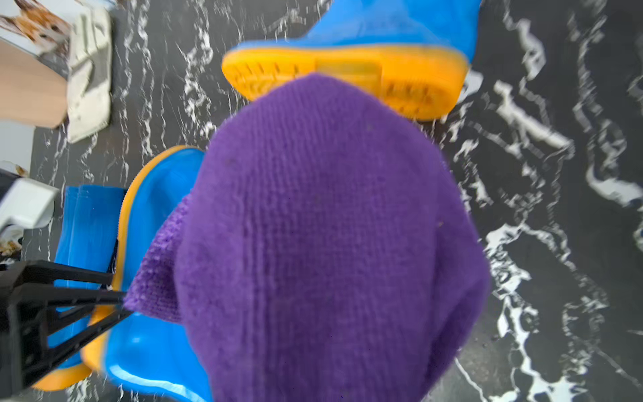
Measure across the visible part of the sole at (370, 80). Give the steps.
Real size ~ 23.0 cm
Opposite edges: (223, 72), (462, 85)
Size in pixels = sqrt((462 - 223)**2 + (85 - 72)**2) = 239 px
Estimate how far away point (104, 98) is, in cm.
43.3
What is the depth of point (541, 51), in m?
0.197
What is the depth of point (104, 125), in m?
0.424
